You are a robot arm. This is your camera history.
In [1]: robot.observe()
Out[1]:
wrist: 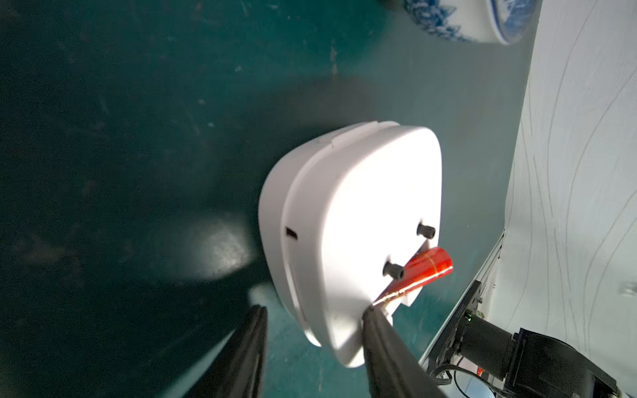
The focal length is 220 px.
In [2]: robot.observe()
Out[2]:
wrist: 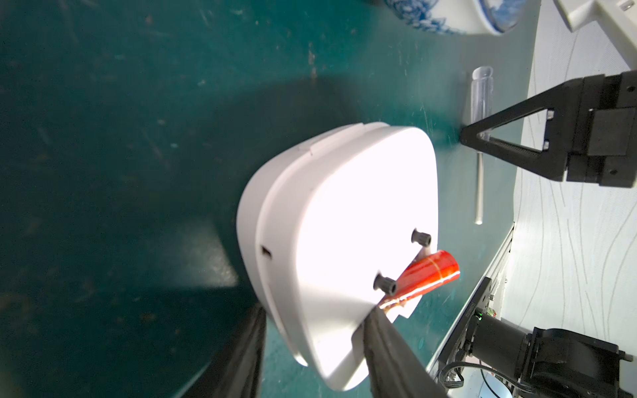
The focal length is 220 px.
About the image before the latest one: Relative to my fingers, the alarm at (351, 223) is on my right.
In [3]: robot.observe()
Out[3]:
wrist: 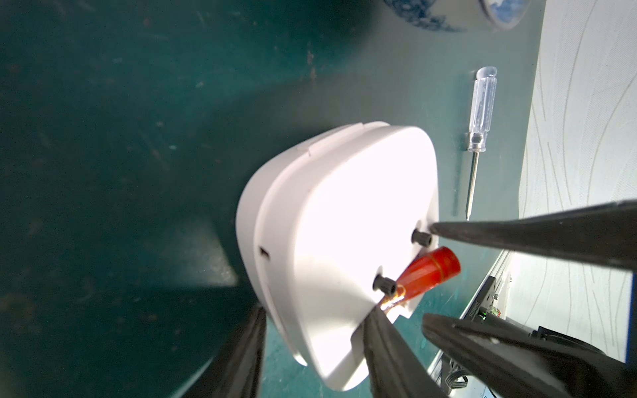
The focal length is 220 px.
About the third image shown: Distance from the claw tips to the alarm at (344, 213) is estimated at 5.1 centimetres.
